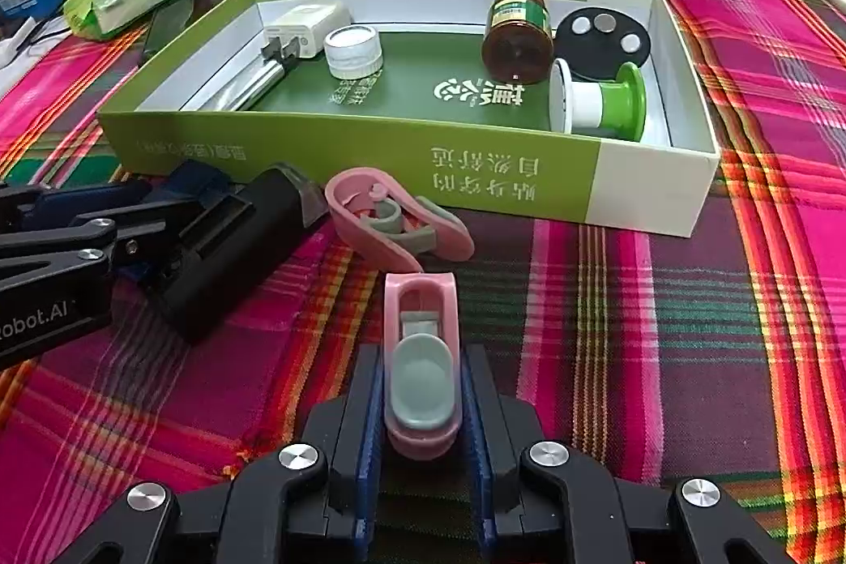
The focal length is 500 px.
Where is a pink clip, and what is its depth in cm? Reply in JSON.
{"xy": [389, 226], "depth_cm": 15.0}
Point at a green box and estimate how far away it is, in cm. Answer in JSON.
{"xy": [651, 185], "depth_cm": 13.8}
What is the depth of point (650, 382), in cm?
11.9
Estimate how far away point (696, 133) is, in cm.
14.6
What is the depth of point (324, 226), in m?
0.171
